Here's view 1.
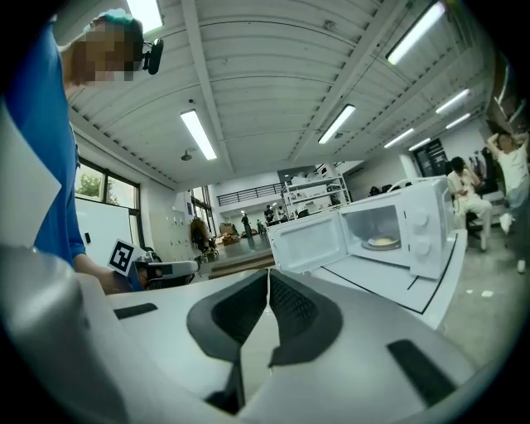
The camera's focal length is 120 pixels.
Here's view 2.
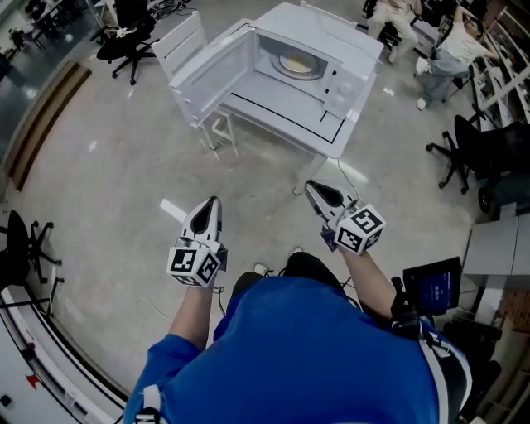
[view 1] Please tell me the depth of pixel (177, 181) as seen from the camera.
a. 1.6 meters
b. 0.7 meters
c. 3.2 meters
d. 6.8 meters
c.
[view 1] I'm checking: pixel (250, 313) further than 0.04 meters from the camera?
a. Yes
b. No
a.
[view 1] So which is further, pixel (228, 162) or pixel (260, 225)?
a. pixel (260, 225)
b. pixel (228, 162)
a.
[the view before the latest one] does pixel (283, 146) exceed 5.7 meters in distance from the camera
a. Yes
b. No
b.
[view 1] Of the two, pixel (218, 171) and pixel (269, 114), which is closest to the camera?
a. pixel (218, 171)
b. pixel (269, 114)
b.
